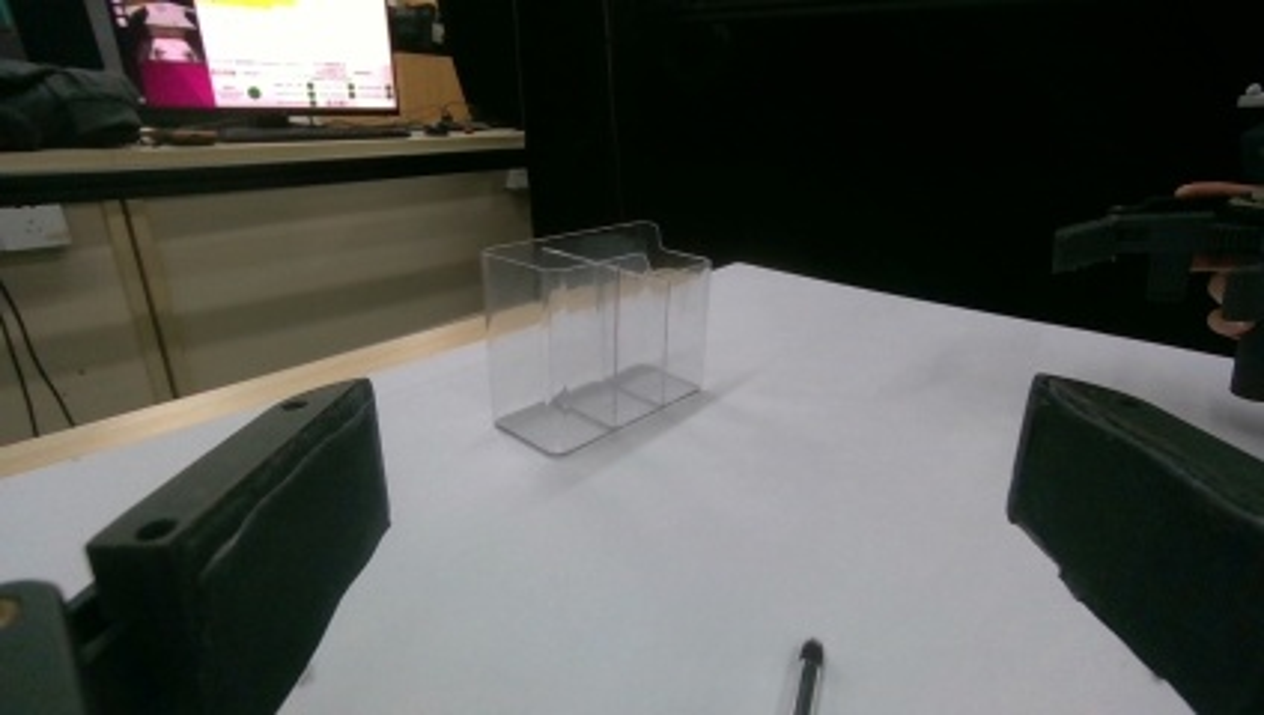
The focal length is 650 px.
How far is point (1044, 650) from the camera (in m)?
0.224
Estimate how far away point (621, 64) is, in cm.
124.7
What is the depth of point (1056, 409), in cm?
7.5
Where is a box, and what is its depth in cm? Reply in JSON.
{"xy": [597, 332], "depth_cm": 33.0}
